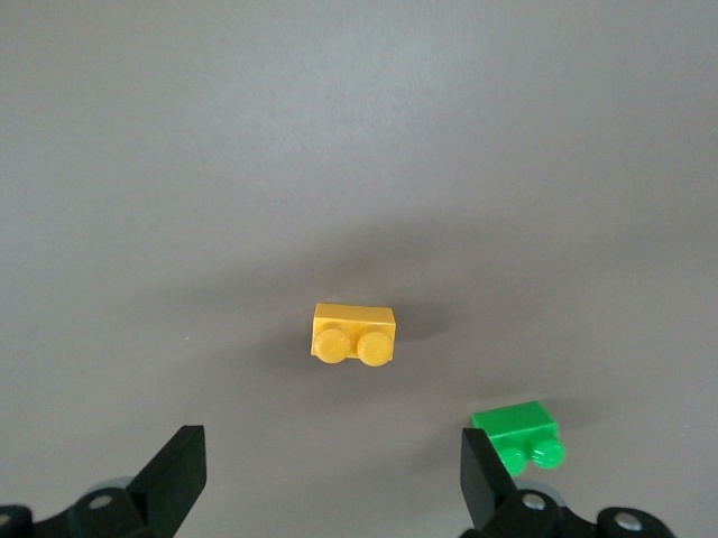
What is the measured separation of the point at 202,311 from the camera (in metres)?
0.354

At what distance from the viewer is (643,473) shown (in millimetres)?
416

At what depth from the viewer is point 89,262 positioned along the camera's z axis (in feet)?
1.114

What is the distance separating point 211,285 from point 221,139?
11.4 cm

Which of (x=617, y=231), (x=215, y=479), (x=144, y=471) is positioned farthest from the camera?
(x=215, y=479)

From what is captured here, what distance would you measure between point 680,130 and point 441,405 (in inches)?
11.68

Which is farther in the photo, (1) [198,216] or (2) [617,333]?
(2) [617,333]

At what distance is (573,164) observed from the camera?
34.3 centimetres

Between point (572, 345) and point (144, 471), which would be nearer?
point (144, 471)

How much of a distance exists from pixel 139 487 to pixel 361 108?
0.931 feet

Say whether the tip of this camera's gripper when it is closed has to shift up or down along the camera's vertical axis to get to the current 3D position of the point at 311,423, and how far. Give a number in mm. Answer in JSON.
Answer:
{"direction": "down", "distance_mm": 69}

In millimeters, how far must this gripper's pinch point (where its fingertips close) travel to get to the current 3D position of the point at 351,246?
202

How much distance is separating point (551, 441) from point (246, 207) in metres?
0.303

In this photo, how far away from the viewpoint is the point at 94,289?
345mm

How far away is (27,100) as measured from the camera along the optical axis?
310 mm

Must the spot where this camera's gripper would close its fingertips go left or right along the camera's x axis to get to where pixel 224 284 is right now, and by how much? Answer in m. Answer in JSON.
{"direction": "left", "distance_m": 0.100}

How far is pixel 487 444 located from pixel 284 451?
29.7 centimetres

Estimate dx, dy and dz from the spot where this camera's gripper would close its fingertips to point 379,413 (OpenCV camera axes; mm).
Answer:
(26, 61, 220)

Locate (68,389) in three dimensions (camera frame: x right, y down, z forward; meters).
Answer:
(-0.247, 0.097, 0.363)

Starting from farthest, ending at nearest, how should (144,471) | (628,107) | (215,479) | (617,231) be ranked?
(215,479) > (617,231) > (628,107) > (144,471)

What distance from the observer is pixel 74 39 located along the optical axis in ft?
0.995

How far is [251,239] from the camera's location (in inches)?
13.48

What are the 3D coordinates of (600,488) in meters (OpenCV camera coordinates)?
(0.231, 0.208, 0.417)

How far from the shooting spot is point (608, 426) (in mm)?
401

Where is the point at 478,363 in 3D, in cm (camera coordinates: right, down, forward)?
(10.1, 7.8, 37.9)

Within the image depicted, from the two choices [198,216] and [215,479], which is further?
[215,479]

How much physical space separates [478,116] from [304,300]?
19.9 cm
